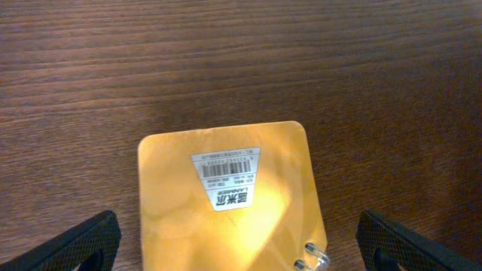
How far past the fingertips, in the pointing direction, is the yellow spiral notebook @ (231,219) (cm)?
0.8 cm along the approach axis.
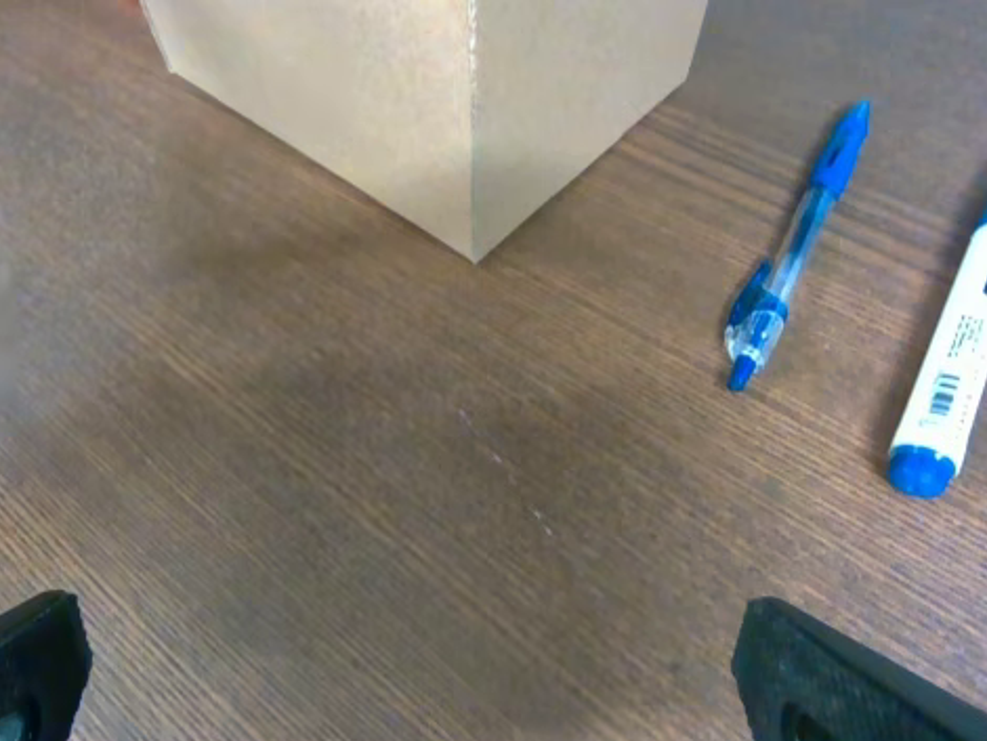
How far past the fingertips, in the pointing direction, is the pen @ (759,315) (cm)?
13.0 cm along the approach axis.
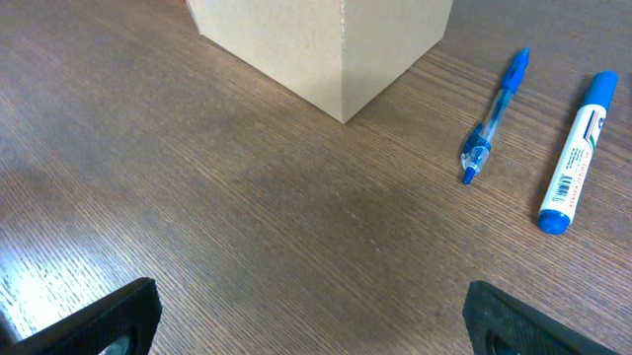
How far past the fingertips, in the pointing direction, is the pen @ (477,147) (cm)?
13.1 cm along the approach axis.
